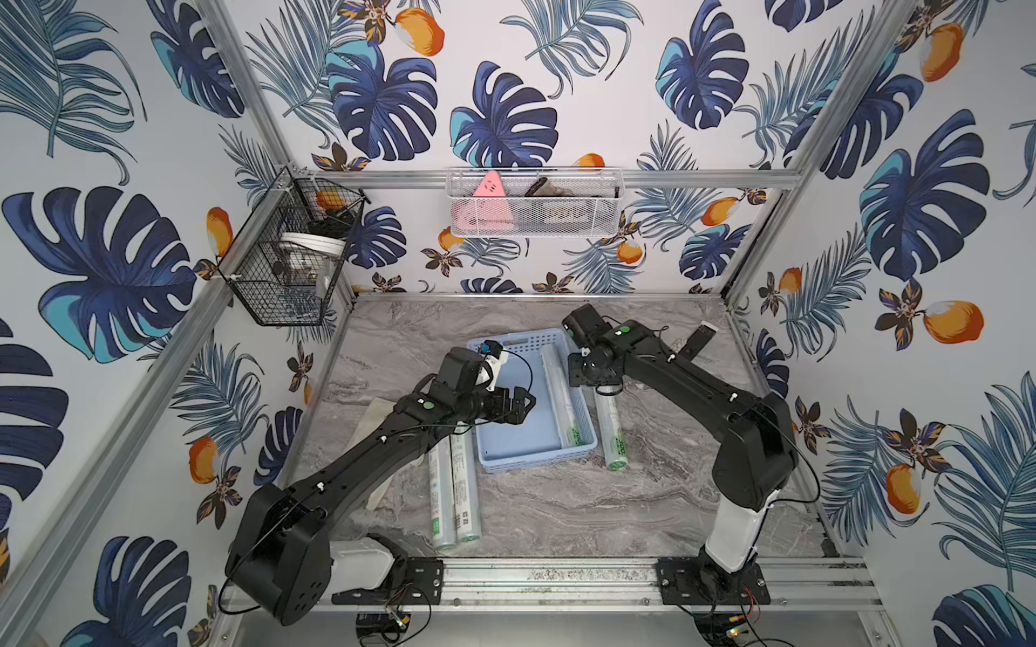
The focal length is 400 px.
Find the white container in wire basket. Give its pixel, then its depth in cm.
(320, 261), 81.8 cm
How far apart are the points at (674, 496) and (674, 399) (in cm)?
40.4
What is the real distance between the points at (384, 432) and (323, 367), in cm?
69.6
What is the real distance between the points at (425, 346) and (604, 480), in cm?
58.3
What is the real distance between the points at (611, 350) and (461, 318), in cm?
64.7
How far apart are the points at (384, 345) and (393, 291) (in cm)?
22.5
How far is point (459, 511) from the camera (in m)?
0.806
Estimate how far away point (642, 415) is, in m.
0.990
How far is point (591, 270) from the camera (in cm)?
122.1
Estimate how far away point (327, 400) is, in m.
1.013
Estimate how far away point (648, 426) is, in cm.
97.3
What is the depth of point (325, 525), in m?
0.416
